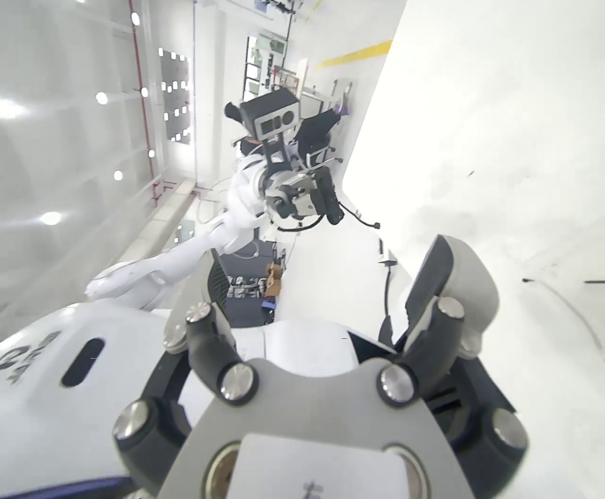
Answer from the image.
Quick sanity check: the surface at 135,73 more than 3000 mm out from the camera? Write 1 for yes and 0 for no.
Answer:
1
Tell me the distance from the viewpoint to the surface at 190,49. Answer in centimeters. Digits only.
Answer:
518.0
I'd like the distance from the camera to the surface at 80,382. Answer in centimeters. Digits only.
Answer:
28.7
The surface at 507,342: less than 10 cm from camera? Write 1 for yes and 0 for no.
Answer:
0
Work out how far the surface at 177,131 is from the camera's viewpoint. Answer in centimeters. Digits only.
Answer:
571.2
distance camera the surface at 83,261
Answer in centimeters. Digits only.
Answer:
408.9
